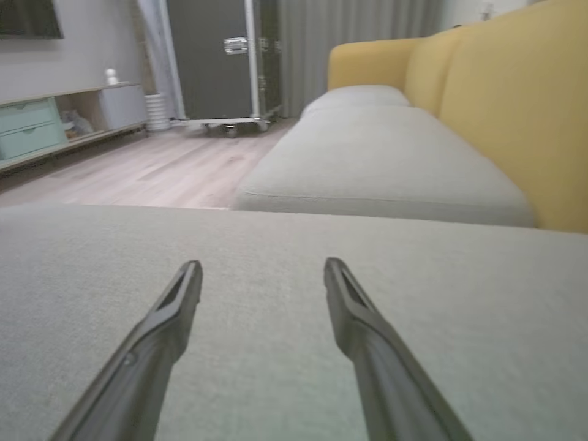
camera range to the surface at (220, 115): 262.0 centimetres
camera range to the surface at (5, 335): 20.8 centimetres
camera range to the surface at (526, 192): 63.4 centimetres
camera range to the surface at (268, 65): 275.8 centimetres
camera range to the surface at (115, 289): 25.6 centimetres
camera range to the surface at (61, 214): 43.4 centimetres
